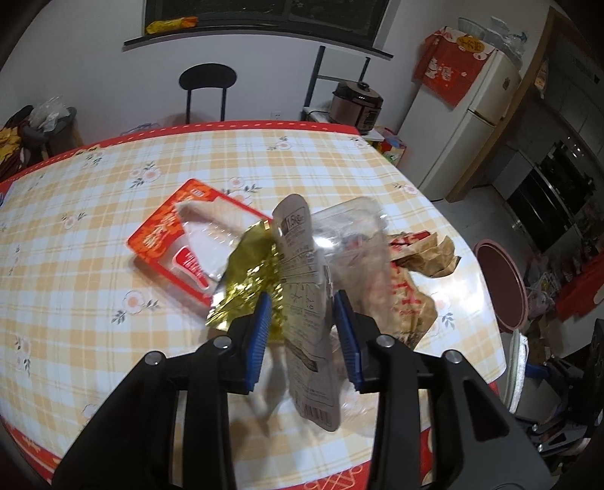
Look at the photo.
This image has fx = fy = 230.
Input: Estimate the true distance between point column 438, row 231 and the crumpled brown paper bag at pixel column 411, row 286. Reply in plain English.
Output: The distance from point column 438, row 231 to the crumpled brown paper bag at pixel column 411, row 286 is 22 cm.
Input: Estimate how far from the lens the crumpled brown paper bag at pixel column 411, row 286 is. Reply in plain English.
Output: The z-distance from the camera to the crumpled brown paper bag at pixel column 411, row 286 is 19 cm.
Input: Point column 301, row 117 — depth? Reply in plain English.
Output: In this image, the depth of point column 301, row 117 is roughly 138 cm.
Input: Which is the far one, point column 458, row 83 or the black chair at pixel column 207, row 82? Reply in plain English.
Output: Checking point column 458, row 83 against the black chair at pixel column 207, row 82, the farther from the camera turns out to be point column 458, row 83.
